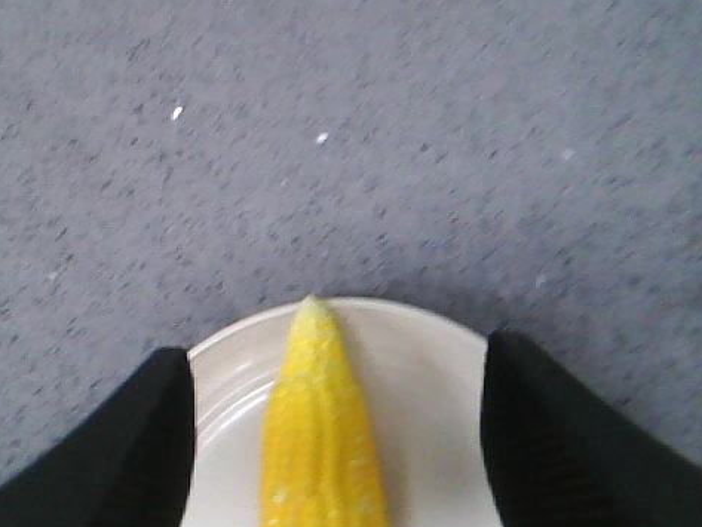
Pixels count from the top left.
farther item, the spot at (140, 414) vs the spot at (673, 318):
The spot at (673, 318)
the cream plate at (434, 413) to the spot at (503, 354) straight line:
18.2 centimeters
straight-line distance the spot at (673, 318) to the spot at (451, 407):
9.8 centimeters
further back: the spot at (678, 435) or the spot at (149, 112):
The spot at (149, 112)
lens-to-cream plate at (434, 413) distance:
29.1 centimeters
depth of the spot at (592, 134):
33.3 centimeters
